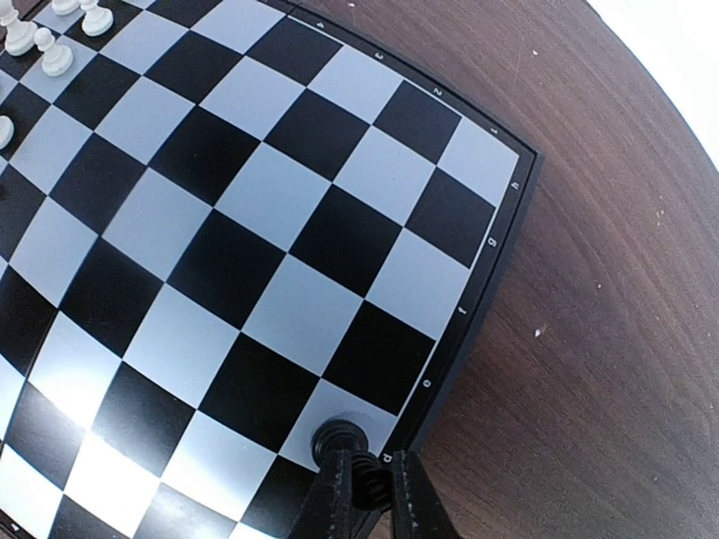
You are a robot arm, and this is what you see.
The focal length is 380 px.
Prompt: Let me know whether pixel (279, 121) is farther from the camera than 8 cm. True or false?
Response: true

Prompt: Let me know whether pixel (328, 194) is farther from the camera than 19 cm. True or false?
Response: false

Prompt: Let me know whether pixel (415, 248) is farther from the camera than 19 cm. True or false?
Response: false

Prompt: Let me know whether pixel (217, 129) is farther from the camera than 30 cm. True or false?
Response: false

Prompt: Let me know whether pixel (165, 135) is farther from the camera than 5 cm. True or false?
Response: true

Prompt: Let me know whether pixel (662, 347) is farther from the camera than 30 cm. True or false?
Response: false

